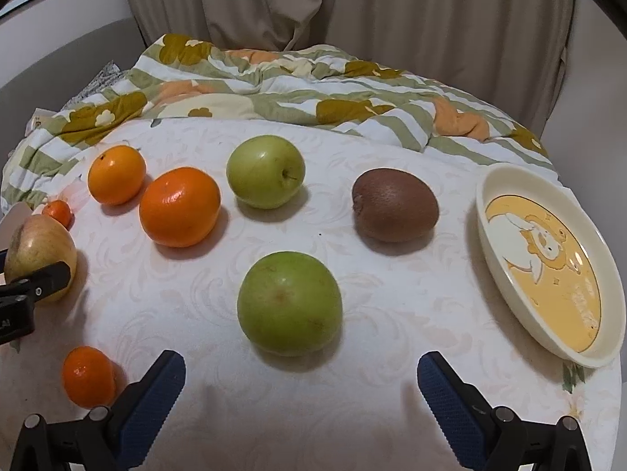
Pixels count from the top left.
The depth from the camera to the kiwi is 158mm.
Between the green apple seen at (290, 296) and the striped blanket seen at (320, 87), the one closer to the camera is the green apple.
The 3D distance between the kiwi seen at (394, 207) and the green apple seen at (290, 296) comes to 90mm.
